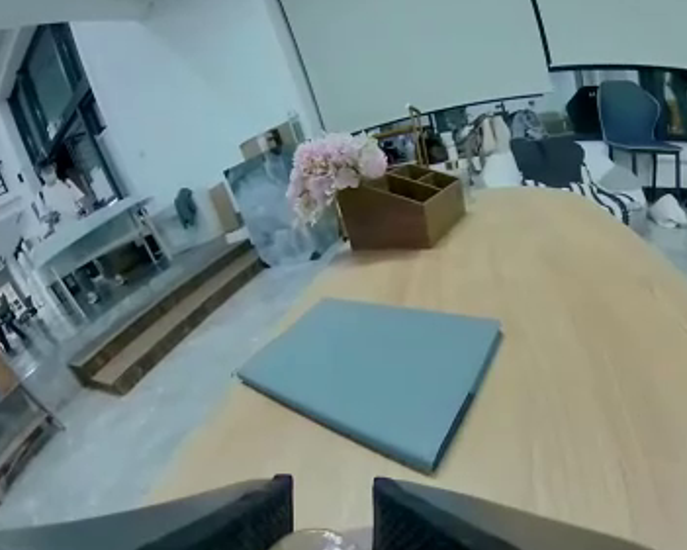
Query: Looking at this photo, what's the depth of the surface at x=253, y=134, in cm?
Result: 243.8
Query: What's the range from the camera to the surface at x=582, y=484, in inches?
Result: 4.3
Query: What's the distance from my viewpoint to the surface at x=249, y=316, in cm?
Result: 166.5
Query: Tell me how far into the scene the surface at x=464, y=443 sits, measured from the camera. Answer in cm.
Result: 15.8
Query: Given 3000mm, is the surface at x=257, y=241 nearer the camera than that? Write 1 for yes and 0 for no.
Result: 1
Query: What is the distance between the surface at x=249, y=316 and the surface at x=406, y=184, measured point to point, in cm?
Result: 137.5
